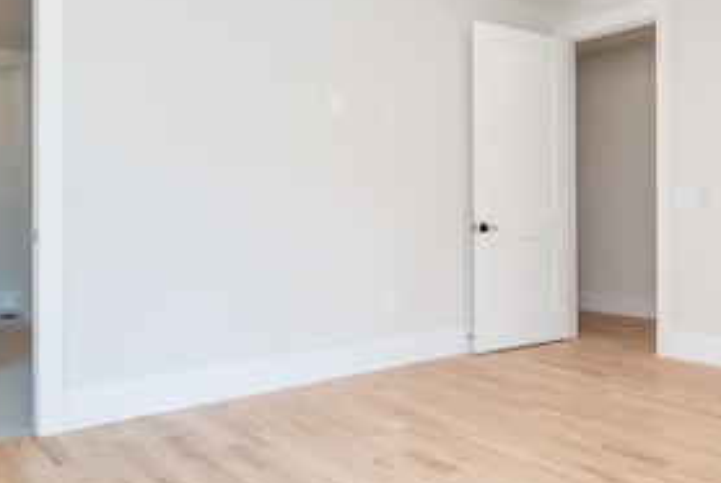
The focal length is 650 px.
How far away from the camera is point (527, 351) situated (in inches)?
187

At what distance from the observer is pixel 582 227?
261 inches

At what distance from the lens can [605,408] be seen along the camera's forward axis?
328 centimetres

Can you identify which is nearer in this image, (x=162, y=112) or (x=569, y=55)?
(x=162, y=112)

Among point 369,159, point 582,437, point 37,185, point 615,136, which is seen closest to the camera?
point 582,437

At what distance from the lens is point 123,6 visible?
369 cm

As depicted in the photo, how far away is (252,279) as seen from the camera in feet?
13.5

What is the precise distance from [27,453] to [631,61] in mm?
5517

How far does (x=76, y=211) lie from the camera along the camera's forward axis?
11.9 feet

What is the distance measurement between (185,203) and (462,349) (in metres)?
2.15

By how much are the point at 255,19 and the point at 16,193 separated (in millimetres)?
5617

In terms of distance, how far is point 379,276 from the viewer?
4.49 meters

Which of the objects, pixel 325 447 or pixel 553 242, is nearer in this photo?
pixel 325 447

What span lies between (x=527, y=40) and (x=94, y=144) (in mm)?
2954

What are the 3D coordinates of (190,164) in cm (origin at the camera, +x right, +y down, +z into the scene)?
(-84, -43, 388)

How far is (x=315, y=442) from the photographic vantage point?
3.17 metres

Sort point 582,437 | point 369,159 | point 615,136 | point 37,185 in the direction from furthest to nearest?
point 615,136, point 369,159, point 37,185, point 582,437

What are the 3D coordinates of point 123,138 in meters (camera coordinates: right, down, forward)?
(-1.11, -0.54, 3.72)

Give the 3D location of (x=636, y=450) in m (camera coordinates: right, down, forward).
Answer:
(1.21, 0.91, 2.68)

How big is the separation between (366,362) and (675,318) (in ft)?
7.02

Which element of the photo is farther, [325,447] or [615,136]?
[615,136]

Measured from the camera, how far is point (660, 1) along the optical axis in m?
4.23

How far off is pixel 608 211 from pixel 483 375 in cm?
303
